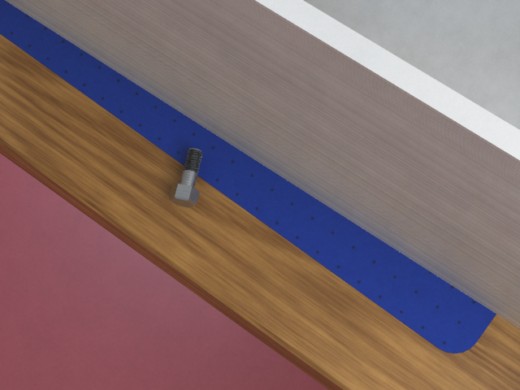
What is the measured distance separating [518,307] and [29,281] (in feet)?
2.808

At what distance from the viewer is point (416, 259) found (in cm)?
56.5

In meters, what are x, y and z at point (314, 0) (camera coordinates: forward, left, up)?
(0.615, -0.029, 0.104)

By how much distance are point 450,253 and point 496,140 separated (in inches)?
5.10

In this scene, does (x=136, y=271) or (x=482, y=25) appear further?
(x=136, y=271)

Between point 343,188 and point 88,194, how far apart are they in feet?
0.436

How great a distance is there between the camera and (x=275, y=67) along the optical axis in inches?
18.47

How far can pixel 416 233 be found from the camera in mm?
534

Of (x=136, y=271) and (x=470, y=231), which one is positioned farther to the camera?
(x=136, y=271)

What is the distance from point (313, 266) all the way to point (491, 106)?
12.6cm

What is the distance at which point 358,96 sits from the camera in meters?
0.443

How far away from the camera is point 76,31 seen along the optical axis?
589 mm

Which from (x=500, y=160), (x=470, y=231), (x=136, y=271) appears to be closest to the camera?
(x=500, y=160)

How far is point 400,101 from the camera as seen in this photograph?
424 mm

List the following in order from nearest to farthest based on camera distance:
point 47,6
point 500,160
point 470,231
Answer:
point 500,160 < point 470,231 < point 47,6

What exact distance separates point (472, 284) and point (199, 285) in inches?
5.24

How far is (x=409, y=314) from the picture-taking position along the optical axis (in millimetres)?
561

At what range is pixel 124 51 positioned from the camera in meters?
0.570

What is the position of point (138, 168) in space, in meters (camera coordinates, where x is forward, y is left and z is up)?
(0.588, 0.062, 0.014)

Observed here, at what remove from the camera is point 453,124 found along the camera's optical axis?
41.3 centimetres

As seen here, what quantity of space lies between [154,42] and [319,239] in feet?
0.422

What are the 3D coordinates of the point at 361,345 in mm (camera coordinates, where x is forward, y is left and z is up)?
(556, -49, -73)

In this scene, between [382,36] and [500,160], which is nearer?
[500,160]
